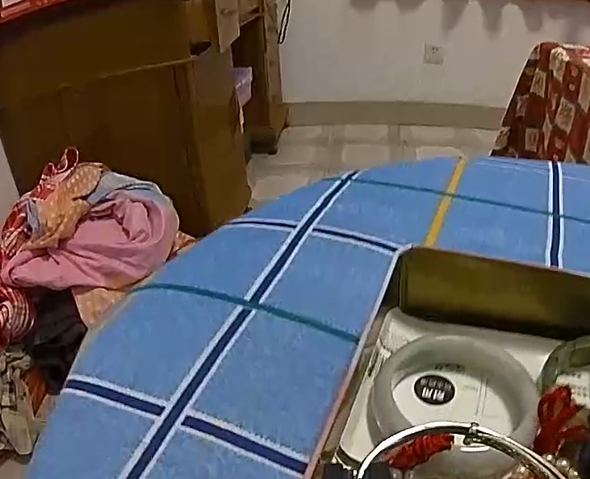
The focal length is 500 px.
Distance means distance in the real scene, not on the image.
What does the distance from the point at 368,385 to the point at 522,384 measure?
0.07 metres

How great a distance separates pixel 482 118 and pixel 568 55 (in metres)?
1.18

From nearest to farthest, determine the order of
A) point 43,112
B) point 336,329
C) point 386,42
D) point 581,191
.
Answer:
1. point 336,329
2. point 581,191
3. point 43,112
4. point 386,42

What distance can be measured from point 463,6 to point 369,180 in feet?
6.39

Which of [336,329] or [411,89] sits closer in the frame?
[336,329]

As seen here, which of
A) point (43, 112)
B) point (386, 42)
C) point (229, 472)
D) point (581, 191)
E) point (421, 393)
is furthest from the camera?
point (386, 42)

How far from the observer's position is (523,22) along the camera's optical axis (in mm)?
1900

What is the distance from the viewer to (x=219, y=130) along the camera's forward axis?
4.241ft

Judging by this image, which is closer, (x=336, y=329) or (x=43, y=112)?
(x=336, y=329)

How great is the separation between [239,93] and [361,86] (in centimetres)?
82.9

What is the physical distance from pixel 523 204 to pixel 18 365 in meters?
1.01

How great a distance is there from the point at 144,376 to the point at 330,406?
3.54 inches

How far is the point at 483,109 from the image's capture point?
7.063 ft

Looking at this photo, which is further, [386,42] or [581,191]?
[386,42]

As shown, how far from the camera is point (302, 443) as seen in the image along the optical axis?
7.31 inches

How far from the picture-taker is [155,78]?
3.519 ft

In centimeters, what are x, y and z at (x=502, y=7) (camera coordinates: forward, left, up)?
(188.4, -85.0, 106.9)

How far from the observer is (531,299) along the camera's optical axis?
221mm

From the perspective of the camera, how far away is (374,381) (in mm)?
202

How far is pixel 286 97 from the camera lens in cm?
228.4

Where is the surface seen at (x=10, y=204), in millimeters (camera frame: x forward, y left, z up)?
(1222, 786, 137)

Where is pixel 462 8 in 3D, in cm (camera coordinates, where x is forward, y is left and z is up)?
(192.5, -67.8, 104.7)

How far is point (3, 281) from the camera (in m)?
0.95
